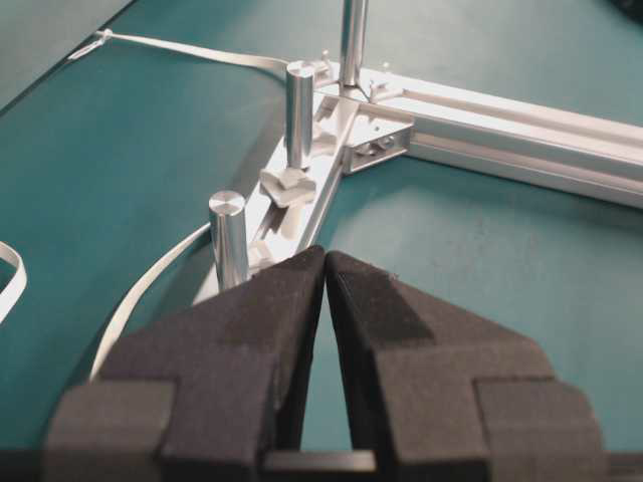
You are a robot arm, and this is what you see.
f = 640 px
- Can you measure the spot at (x=209, y=154) to the spot at (x=45, y=38)?
(1) 135 millimetres (2) 252 millimetres
- (1) 135 millimetres
- What distance is the spot at (x=87, y=248) from the camera at?
(1) 2807 millimetres (2) 1325 millimetres (3) 625 millimetres (4) 295 millimetres
- (4) 295 millimetres
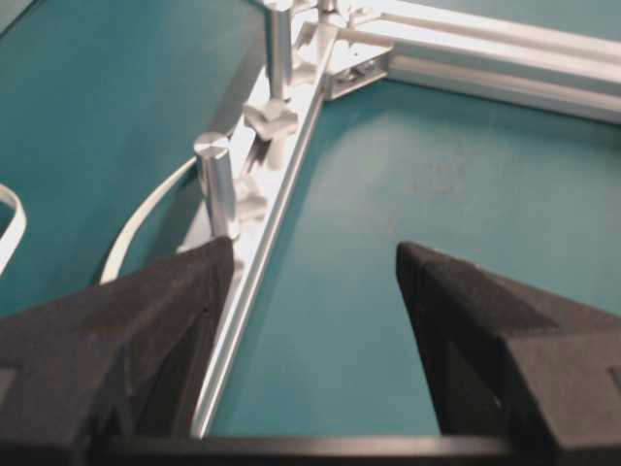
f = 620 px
- Can you measure the spot at (x=602, y=270) to the spot at (x=203, y=369)?
(1) 91 millimetres (2) 321 millimetres (3) 139 millimetres (4) 211 millimetres
- (4) 211 millimetres
- What distance is the spot at (x=602, y=270) from the camera at?
(1) 458 millimetres (2) 276 millimetres (3) 761 millimetres
- (2) 276 millimetres
